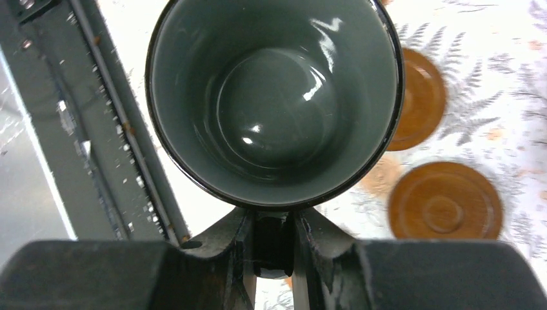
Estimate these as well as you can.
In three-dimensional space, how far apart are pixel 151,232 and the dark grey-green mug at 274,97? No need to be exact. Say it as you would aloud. eleven inches
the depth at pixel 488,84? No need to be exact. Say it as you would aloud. eleven inches
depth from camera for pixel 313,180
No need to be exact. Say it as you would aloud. five inches
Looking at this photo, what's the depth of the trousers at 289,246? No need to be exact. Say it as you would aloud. not in this picture
